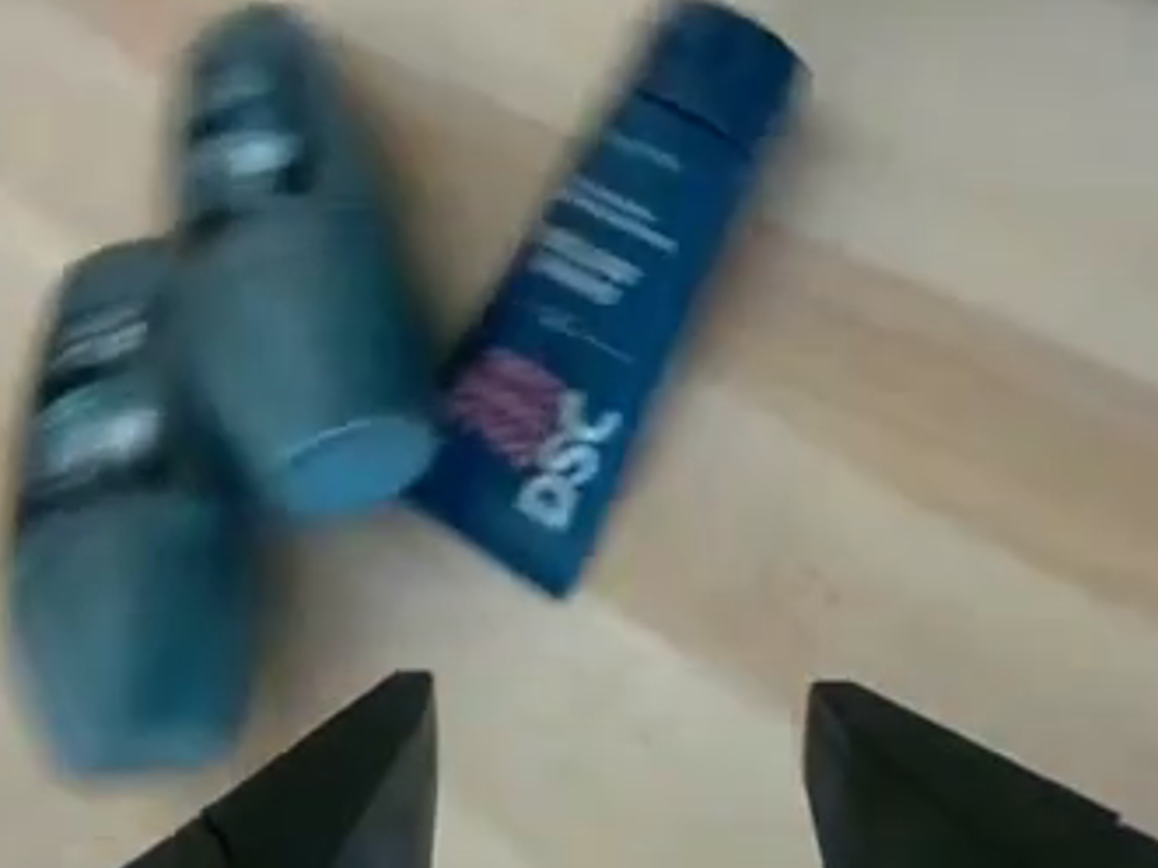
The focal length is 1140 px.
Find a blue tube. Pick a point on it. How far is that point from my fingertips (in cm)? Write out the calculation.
Where the fingertips would meet: pixel (625, 724), depth ~ 11.0 cm
Blue tube: pixel (613, 288), depth ~ 19.8 cm
Ahead = object depth - fingertip depth = 19.8 - 11.0 = 8.8 cm
Right of the fingertips ~ 0.6 cm
Down from the fingertips ~ -6.0 cm
Total distance = sqrt(ahead**2 + right**2 + down**2) = sqrt(8.8**2 + 0.6**2 + (-6.0)**2) = 10.7 cm
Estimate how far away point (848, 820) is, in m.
0.10
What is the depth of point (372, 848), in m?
0.08
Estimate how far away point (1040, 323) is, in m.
0.20
